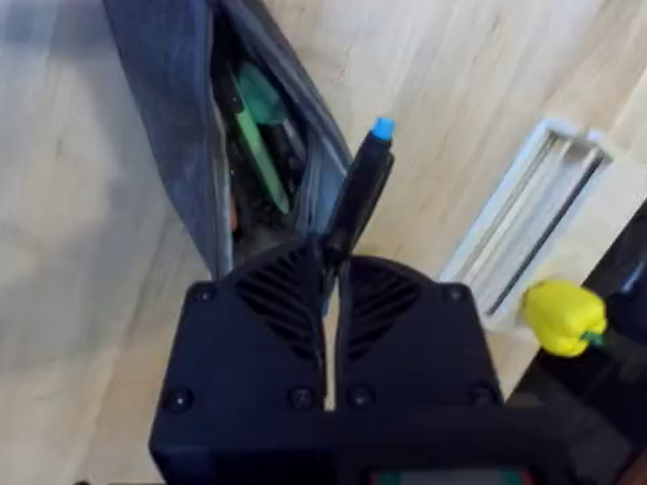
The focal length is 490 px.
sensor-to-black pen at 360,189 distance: 17.3cm
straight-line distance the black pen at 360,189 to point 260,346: 7.0cm
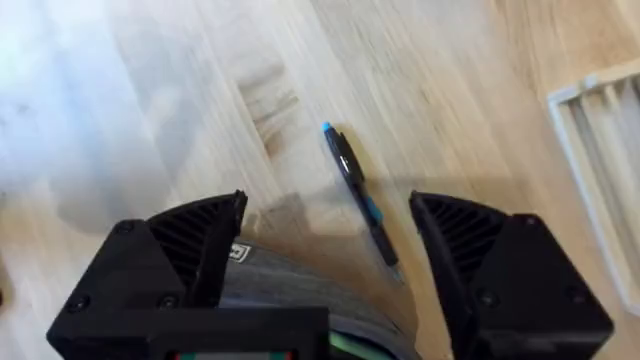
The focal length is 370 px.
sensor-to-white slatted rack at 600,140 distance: 29.0cm
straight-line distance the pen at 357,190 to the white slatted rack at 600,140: 19.6cm
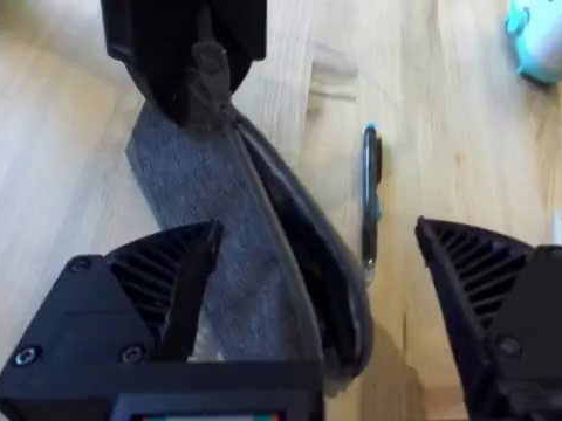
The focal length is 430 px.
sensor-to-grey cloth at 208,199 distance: 25.9cm
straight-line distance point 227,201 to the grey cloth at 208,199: 1.7cm
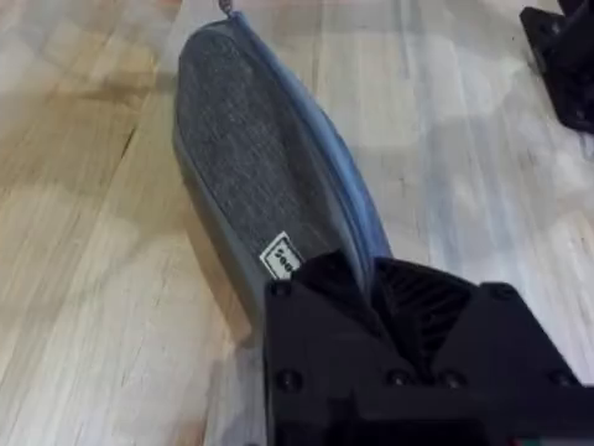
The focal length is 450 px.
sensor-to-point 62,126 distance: 30.7cm
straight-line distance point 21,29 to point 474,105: 40.2cm
